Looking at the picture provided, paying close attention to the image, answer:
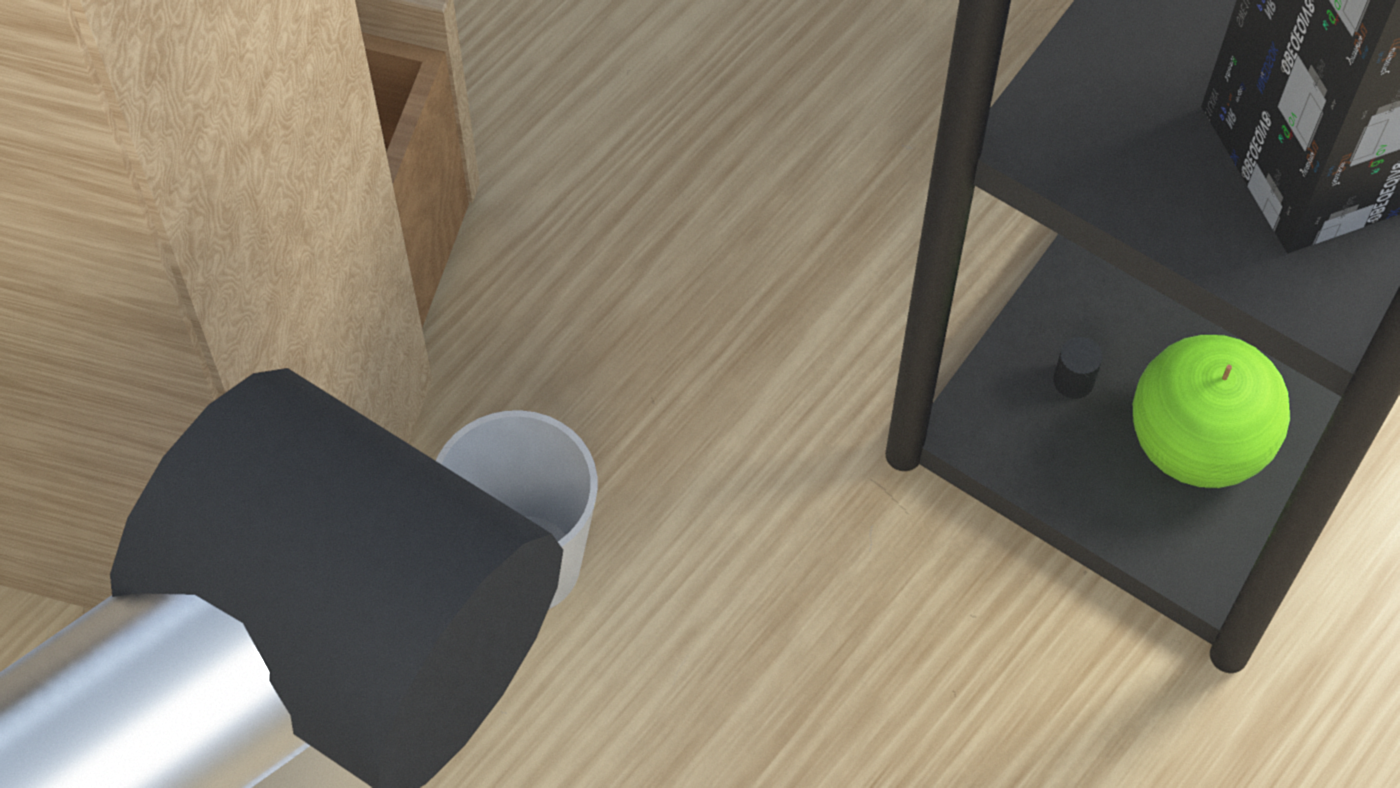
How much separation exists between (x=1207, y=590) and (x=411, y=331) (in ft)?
1.241

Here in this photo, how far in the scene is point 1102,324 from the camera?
1145 mm

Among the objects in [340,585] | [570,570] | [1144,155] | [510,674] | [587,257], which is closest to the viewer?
[340,585]

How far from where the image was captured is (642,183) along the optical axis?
1201mm

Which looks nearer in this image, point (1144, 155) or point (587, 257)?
point (1144, 155)

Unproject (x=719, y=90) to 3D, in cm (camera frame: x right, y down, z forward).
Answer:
(1.0, -15.5, 122.7)

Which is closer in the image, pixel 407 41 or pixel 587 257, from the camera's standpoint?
pixel 407 41

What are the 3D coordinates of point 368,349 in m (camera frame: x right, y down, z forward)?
(-0.141, -0.019, 1.022)

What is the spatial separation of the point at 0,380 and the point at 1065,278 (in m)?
0.515

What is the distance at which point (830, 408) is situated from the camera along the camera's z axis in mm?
1143

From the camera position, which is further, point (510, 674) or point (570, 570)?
point (570, 570)

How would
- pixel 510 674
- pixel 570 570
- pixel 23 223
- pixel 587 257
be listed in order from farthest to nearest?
pixel 587 257, pixel 570 570, pixel 23 223, pixel 510 674

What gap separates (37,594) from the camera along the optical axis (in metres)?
1.097

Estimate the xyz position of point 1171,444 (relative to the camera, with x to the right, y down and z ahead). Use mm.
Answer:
(209, 22, 1065)

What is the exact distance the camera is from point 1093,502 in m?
1.101

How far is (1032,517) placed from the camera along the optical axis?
1.100 m

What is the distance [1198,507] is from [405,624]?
0.556 m

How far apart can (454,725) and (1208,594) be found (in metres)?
0.492

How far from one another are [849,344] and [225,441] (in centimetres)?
53.9

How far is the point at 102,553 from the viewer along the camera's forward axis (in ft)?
3.356

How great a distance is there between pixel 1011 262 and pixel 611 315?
0.652 ft

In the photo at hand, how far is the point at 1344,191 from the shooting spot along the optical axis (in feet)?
2.788

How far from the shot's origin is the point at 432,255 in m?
1.140
